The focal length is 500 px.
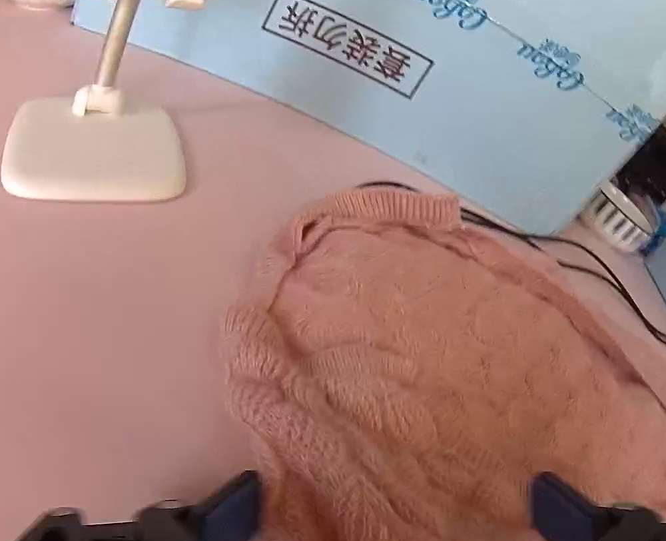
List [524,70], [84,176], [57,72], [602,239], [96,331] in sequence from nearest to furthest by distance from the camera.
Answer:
[96,331], [84,176], [57,72], [524,70], [602,239]

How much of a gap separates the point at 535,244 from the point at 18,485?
400 mm

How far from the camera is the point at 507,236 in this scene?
0.380 m

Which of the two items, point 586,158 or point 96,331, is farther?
point 586,158

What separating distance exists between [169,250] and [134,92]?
0.156m

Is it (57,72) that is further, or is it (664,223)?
(664,223)

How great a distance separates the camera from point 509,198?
395mm

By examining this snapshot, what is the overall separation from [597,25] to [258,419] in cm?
34.5

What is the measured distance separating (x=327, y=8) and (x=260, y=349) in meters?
0.273

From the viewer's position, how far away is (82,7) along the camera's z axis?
0.341 metres

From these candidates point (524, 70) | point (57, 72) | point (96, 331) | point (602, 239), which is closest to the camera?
point (96, 331)

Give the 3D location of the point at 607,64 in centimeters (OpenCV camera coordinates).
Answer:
(19.6, -16.5, 31.1)

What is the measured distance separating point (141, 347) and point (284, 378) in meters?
0.057

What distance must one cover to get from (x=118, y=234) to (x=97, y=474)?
0.110m

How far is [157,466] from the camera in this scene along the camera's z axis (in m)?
0.145

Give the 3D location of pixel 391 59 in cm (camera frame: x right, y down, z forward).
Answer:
(3.9, -15.9, 34.8)

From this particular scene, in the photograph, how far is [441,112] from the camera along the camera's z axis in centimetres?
36.5

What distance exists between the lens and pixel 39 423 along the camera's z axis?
13.6 cm

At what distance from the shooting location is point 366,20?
333 mm

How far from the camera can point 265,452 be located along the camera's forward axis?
5.81 inches

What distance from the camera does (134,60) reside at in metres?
0.337

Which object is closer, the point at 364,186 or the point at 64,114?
the point at 64,114

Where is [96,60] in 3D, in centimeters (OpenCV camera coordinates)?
(-17.7, -16.1, 31.7)
